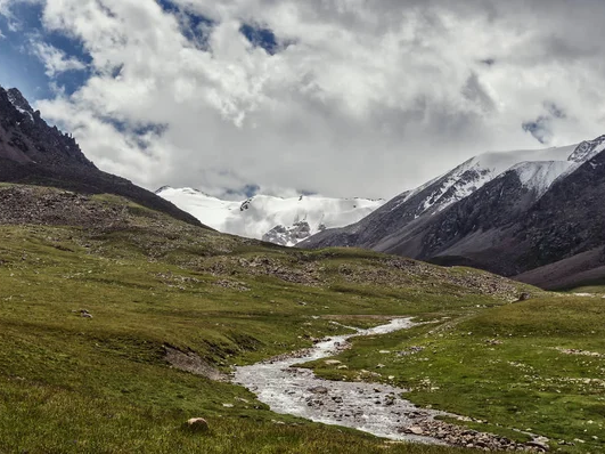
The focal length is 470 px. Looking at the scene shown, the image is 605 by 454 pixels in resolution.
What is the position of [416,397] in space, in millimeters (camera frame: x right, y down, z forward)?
(10716, 16081, 44566)

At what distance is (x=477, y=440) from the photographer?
3009cm

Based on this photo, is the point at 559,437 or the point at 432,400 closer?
the point at 559,437

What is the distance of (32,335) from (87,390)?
16.4 metres

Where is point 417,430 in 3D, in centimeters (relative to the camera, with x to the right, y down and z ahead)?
(797, 1414, 3282)

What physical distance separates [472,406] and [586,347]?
29.1 meters

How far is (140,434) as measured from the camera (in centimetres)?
1848

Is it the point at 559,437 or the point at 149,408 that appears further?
the point at 559,437

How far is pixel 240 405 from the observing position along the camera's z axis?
37.2m

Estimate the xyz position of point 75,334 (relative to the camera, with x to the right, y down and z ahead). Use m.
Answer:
(-25.56, 12.15, 52.04)

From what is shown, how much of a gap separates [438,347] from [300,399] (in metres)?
33.8

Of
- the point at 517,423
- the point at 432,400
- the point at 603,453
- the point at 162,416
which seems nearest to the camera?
the point at 162,416

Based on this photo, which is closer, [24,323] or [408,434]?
[408,434]

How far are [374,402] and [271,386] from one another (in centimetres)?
1176

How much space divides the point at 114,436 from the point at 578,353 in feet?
184

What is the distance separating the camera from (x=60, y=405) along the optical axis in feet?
67.3

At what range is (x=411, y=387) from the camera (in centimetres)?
5035

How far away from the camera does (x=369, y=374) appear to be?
57147 millimetres

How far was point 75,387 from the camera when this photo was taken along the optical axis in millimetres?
31194

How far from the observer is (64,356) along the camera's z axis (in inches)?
1518

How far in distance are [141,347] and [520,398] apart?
128 feet

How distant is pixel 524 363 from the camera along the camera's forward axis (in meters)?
54.7

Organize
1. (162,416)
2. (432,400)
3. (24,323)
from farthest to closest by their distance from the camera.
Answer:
(24,323) → (432,400) → (162,416)
